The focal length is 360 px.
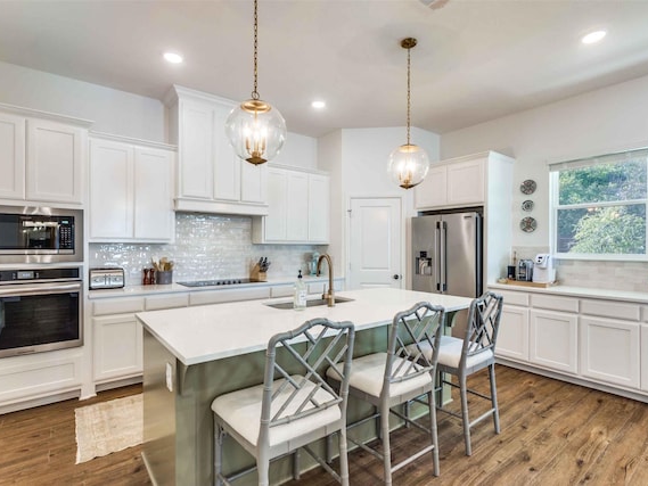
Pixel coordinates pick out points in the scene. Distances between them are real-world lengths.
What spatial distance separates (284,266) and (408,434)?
9.62 feet

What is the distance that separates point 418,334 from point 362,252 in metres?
2.91

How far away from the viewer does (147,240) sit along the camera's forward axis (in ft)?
12.1

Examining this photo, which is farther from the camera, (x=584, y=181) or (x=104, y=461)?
(x=584, y=181)

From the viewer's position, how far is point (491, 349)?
2508 millimetres

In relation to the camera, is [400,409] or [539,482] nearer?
[539,482]

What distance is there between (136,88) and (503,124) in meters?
4.32

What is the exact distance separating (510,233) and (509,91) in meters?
1.68

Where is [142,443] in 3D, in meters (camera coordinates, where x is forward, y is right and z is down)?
(2.37, -1.19, 1.32)

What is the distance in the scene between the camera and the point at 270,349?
1370mm

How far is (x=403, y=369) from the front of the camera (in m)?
2.09

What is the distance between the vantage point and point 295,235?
15.8ft

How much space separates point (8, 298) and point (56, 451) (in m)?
1.20

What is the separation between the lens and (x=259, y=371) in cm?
190

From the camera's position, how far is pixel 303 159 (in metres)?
5.28

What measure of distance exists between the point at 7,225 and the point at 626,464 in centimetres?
462

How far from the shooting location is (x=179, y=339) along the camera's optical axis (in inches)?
65.4

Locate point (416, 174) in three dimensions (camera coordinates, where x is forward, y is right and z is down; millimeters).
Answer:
(2791, 730, -539)

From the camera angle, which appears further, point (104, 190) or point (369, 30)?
point (104, 190)

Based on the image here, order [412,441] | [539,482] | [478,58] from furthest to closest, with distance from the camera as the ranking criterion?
[478,58], [412,441], [539,482]

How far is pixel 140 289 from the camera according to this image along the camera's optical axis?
11.3 feet

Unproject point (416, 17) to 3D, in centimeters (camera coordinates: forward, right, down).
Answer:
(253, 66, -161)

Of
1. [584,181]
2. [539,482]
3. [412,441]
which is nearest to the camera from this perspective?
[539,482]
